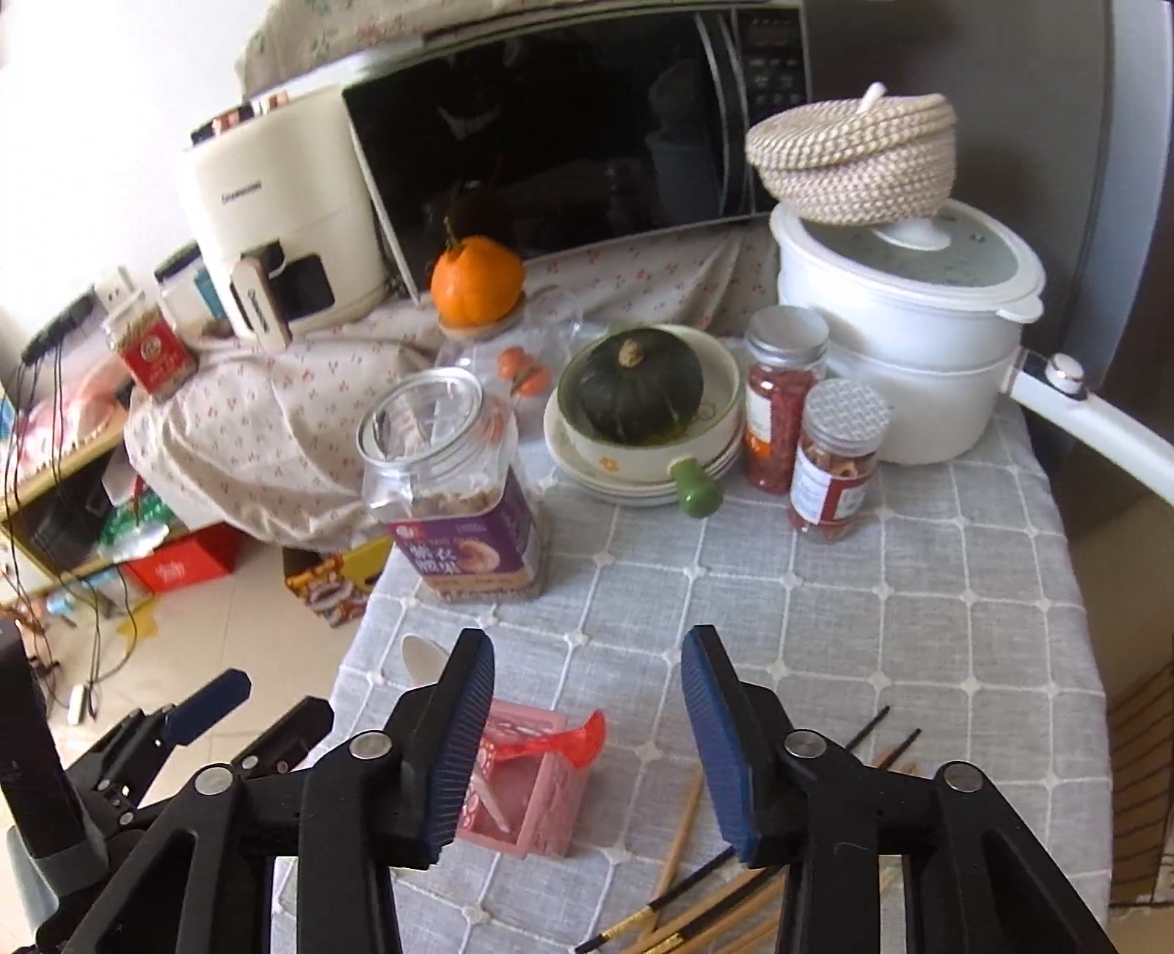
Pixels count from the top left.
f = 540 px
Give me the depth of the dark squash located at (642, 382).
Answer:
Approx. 39.7 centimetres
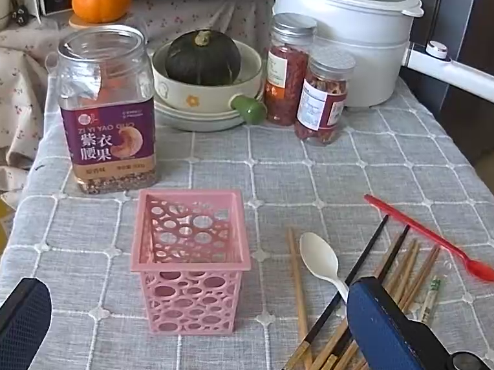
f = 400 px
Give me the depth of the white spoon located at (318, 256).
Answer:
Approx. 36.3 centimetres
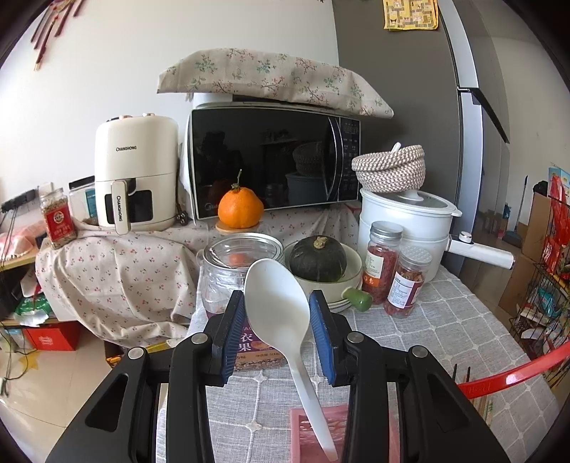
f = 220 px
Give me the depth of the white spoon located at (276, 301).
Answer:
Approx. 14.5 centimetres
